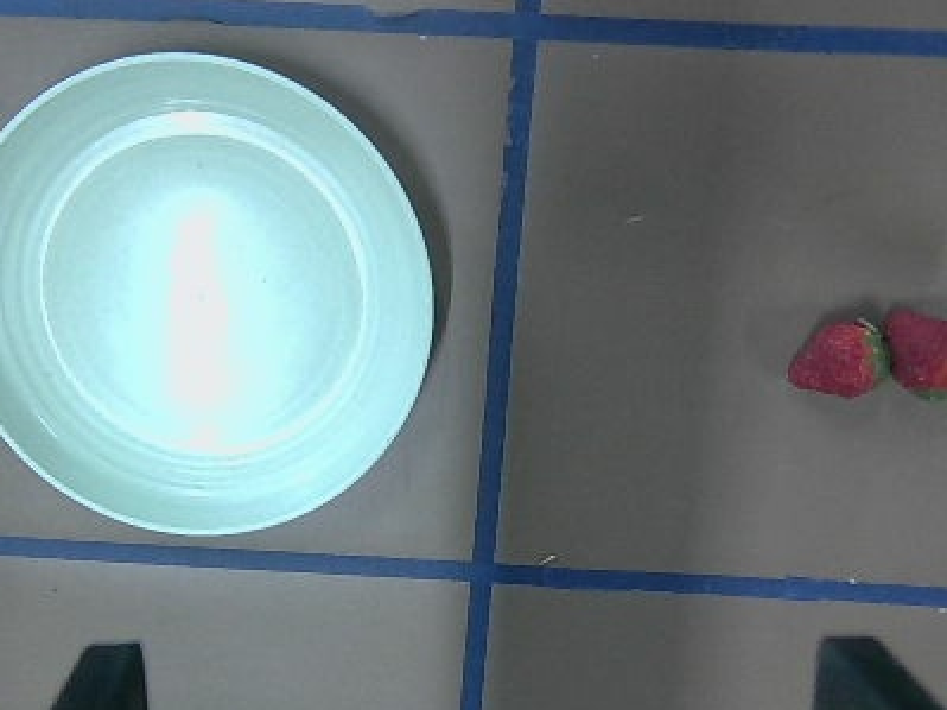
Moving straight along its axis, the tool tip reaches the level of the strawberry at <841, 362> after 0.298 m.
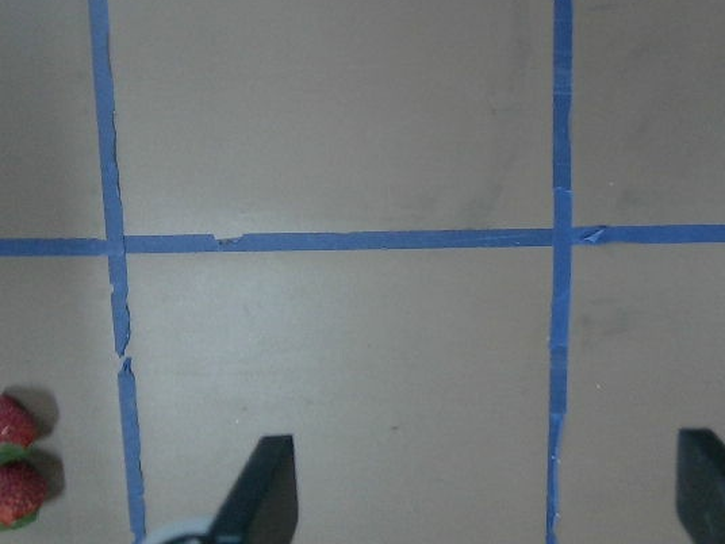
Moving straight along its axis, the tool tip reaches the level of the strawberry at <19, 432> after 0.167 m.
